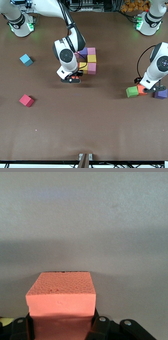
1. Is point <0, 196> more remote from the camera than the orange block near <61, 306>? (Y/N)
Y.
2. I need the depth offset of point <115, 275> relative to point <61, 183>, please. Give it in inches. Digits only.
1.1
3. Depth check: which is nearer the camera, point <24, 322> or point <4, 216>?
point <24, 322>
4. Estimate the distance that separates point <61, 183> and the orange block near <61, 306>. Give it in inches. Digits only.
5.1
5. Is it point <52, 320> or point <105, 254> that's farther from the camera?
point <105, 254>
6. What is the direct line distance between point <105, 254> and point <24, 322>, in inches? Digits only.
4.5
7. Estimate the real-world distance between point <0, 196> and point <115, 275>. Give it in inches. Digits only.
6.6
